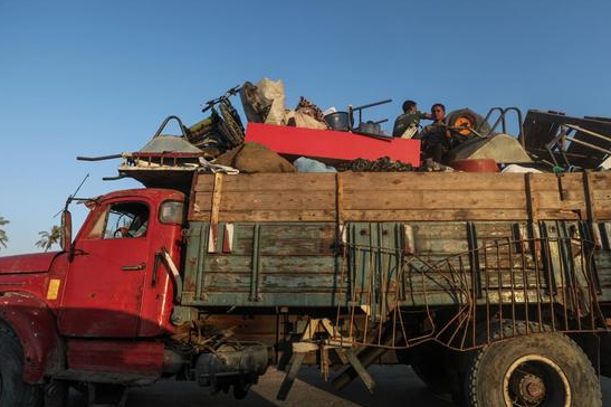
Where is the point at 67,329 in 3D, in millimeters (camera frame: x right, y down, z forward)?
(-2482, 1317, 4254)

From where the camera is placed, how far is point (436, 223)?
406cm

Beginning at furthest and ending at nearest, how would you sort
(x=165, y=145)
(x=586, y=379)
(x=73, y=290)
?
(x=165, y=145) → (x=73, y=290) → (x=586, y=379)

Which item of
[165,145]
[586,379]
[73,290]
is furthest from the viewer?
[165,145]

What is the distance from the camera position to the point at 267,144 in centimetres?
546

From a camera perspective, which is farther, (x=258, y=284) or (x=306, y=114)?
(x=306, y=114)

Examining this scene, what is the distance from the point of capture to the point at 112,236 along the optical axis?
468 centimetres

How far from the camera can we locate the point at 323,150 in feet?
18.1

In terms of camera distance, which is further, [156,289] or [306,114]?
[306,114]

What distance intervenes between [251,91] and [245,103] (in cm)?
23

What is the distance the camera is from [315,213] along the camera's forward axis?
13.9ft

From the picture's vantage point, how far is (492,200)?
406cm

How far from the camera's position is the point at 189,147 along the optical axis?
5.28 m

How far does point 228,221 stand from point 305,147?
1744mm

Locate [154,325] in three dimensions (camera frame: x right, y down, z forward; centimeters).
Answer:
(-155, 126, 414)

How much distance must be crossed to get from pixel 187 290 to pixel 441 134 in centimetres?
458

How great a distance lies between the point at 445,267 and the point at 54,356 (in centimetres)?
410

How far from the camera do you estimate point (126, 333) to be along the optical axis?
4167 millimetres

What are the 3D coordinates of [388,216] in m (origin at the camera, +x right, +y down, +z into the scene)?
(0.88, 0.14, 4.12)

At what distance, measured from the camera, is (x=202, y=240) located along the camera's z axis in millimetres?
4266

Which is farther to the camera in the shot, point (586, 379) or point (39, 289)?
point (39, 289)

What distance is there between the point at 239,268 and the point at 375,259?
4.69 feet

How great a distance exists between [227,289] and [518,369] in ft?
9.94
